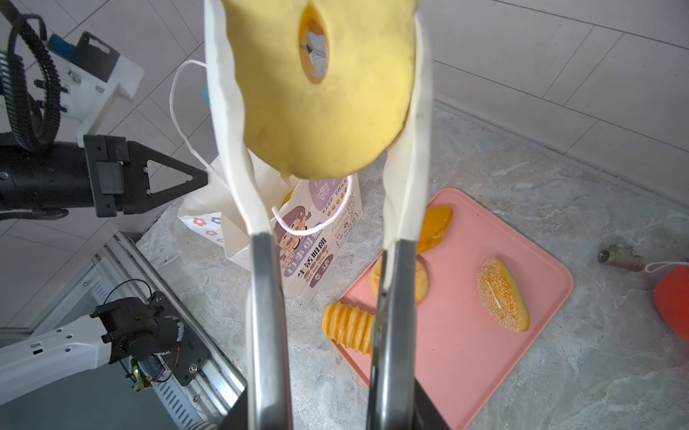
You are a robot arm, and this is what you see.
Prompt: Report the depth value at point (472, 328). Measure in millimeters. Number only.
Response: 420

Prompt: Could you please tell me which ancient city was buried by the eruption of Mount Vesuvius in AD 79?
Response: The Roman city of Pompeii was buried by that eruption.

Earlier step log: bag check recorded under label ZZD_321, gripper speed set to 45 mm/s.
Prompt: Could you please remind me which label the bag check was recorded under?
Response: ZZD_321

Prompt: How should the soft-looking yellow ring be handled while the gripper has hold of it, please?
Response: Hold it with gentle, steady pressure so it isn't squashed or dropped.

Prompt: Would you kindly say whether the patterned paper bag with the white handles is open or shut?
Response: It is open.

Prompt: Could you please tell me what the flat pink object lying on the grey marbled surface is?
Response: It is a pink tray with several bread-like items on it.

